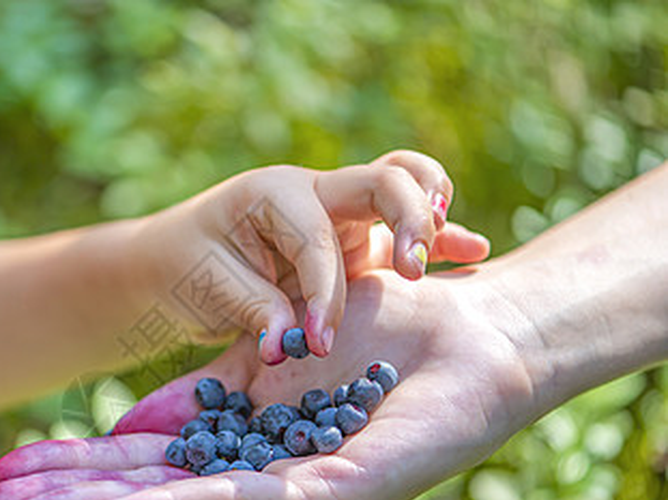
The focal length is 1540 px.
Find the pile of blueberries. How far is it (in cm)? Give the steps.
Pixel: (276, 423)
Opposite edges: (166, 451), (398, 380)
Span in the image = √((398 − 166)² + (451 − 380)²) = 243 px
Actual span ≈ 7.5 cm
Distance = focal length × actual span / span in the image = 1540 × 7.5 / 243 = 47.5 cm
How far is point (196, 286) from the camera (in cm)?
52.5
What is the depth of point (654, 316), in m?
0.515
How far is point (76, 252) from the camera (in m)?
0.599
